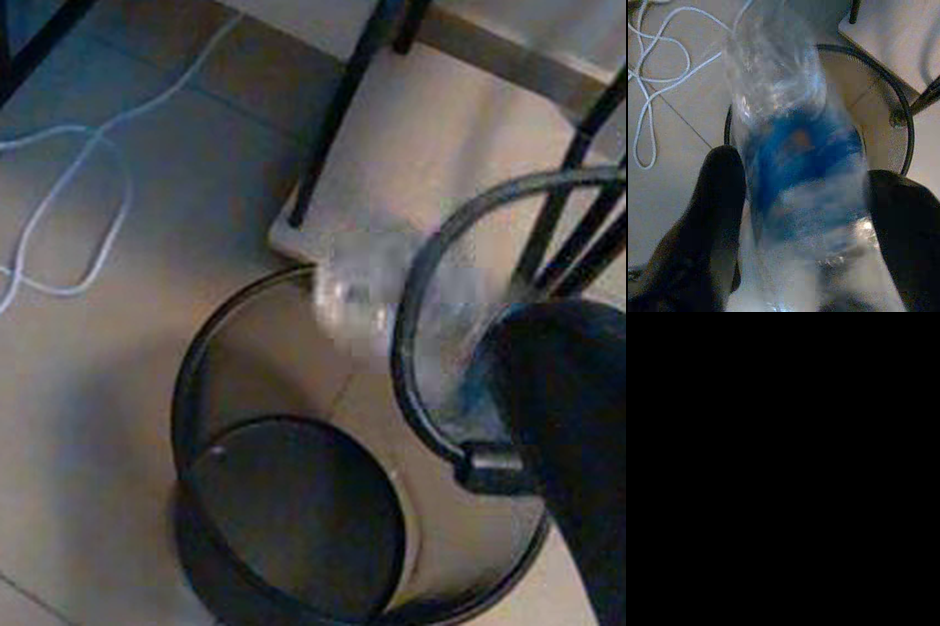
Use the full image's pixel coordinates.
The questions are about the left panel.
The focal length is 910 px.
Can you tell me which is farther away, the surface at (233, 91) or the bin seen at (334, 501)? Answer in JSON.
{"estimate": "surface at (233, 91)"}
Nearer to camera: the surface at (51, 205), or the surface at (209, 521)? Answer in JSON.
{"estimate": "surface at (209, 521)"}
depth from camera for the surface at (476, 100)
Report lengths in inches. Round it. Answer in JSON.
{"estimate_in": 39}
